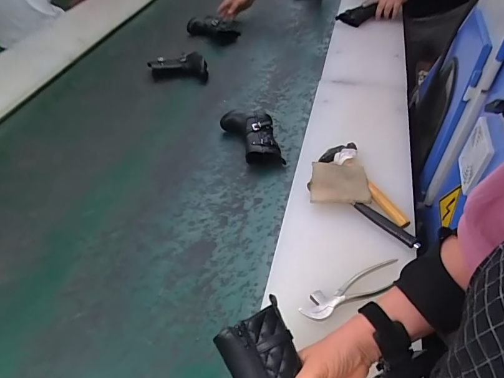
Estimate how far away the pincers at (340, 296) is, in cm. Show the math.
Endpoints: (310, 300), (398, 259)
Physical span ≈ 15.7 cm
Apparent span = √((398 − 310)² + (300 − 259)²) = 97 px
Focal length ≈ 360 px
Depth = focal length × physical span ÷ apparent span = 360 × 15.7 ÷ 97 = 58.3 cm
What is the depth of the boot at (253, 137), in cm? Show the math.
Endpoints: (221, 117), (286, 164)
Physical span ≈ 20.2 cm
Apparent span = √((286 − 221)² + (164 − 117)²) = 80 px
Depth = focal length × physical span ÷ apparent span = 360 × 20.2 ÷ 80 = 90.9 cm
